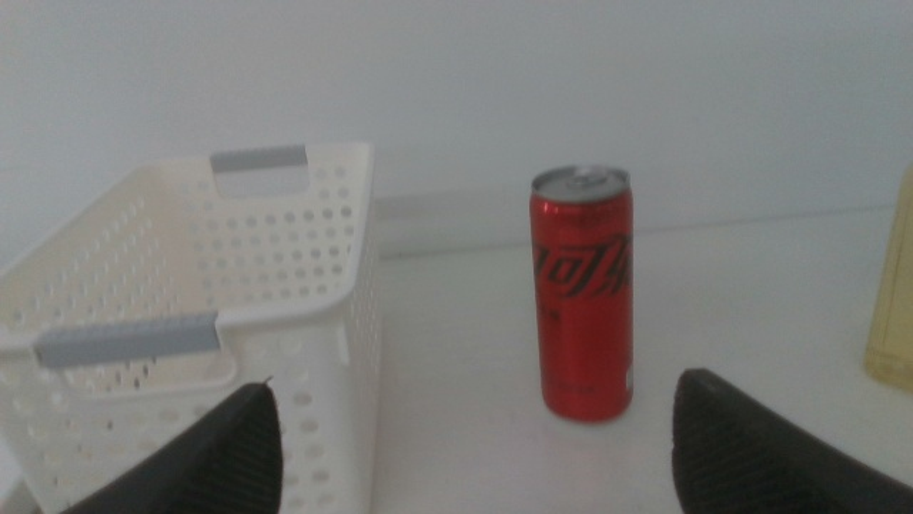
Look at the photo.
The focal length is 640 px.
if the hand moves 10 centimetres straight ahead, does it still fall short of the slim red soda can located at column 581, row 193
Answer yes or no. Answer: yes
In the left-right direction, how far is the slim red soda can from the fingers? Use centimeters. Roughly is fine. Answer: Maybe 6 centimetres right.
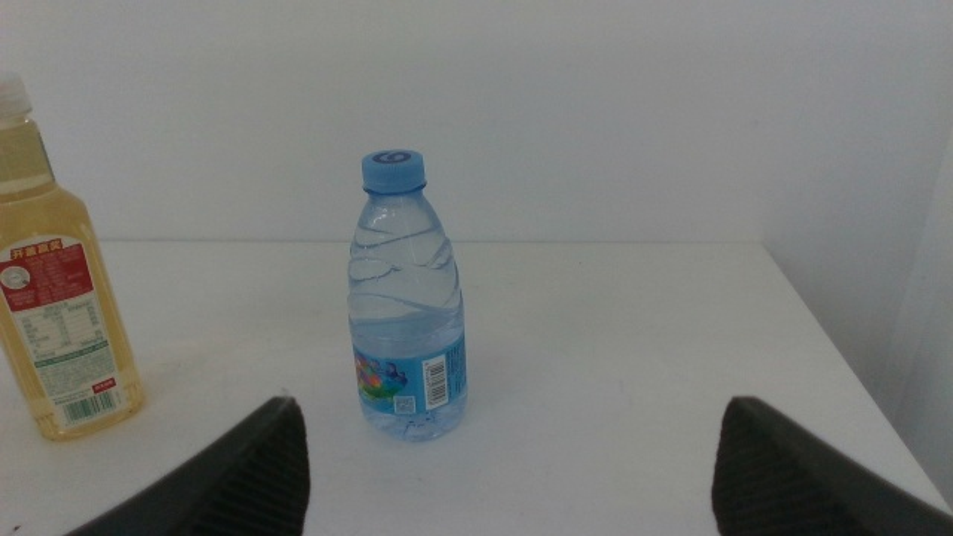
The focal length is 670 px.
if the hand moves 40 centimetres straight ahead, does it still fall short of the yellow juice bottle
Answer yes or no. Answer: no
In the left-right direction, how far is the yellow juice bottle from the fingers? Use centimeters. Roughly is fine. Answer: Maybe 24 centimetres left.
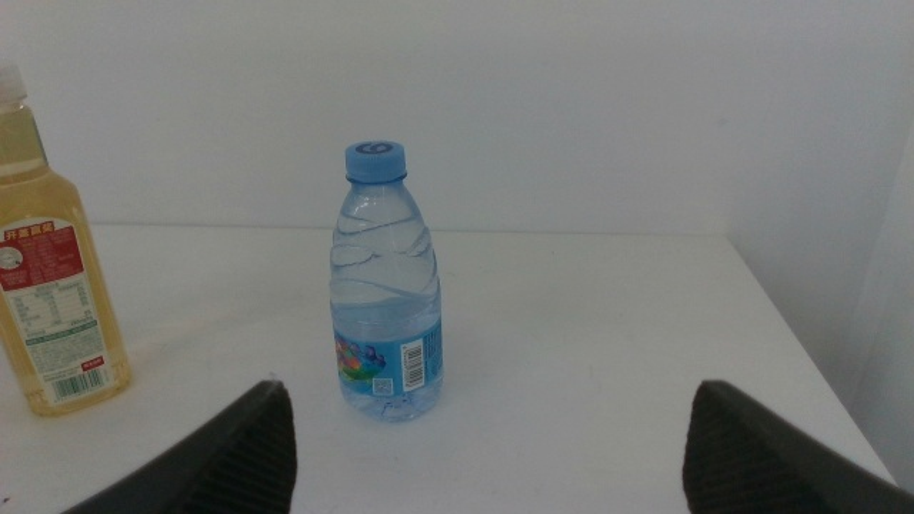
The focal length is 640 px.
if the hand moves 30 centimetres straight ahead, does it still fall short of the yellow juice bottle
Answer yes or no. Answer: no
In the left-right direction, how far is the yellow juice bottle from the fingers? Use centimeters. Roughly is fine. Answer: Maybe 24 centimetres left.
